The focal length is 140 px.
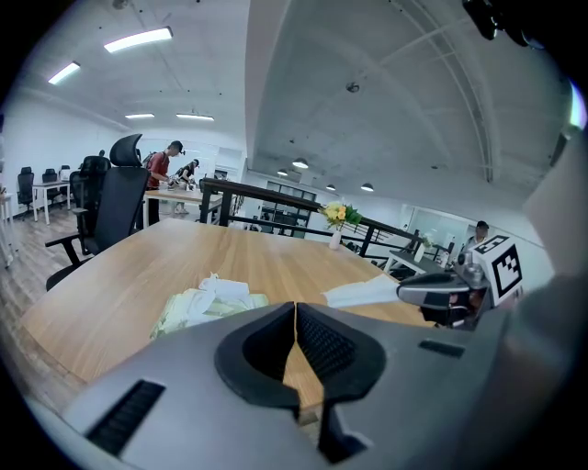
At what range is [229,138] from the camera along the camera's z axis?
4.047 meters

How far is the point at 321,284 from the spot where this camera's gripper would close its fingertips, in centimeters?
35.8

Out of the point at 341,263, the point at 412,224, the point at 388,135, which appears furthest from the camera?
the point at 412,224

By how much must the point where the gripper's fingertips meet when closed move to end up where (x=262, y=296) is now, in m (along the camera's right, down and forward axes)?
(-0.065, 0.060, 0.130)

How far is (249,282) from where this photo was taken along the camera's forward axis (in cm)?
36.0

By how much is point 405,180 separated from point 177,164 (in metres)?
8.678

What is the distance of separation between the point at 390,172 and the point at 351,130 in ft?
8.938

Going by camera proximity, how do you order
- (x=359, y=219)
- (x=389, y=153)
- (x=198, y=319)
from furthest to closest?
(x=389, y=153) > (x=359, y=219) > (x=198, y=319)

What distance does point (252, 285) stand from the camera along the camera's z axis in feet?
1.154

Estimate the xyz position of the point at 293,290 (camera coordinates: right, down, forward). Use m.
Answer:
(0.001, 0.155, 0.374)

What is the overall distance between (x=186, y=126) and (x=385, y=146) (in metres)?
6.580

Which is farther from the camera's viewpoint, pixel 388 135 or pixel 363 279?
pixel 388 135

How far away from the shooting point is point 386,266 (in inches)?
56.21

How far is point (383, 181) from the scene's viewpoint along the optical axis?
513.6 cm

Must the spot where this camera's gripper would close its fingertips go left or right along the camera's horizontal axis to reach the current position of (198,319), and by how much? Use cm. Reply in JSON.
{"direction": "left", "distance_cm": 13.1}

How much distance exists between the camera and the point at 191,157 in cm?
387.1

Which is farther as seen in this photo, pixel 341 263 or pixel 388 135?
pixel 388 135

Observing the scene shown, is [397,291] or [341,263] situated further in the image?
[341,263]

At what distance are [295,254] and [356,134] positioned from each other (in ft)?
14.551

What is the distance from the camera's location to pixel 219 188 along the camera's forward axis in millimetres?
830

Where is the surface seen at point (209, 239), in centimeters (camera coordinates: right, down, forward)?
(-35.9, 1.6, 54.7)

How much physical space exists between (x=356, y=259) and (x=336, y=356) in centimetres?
81.5

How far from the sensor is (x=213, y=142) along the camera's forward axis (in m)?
4.029

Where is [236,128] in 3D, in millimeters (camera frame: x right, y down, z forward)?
(-1903, -3593, 3807)

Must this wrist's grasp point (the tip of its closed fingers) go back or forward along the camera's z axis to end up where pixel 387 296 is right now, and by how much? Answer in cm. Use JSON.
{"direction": "forward", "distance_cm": 7.3}

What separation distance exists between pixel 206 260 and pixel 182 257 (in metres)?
0.077

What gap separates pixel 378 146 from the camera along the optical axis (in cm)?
348.8
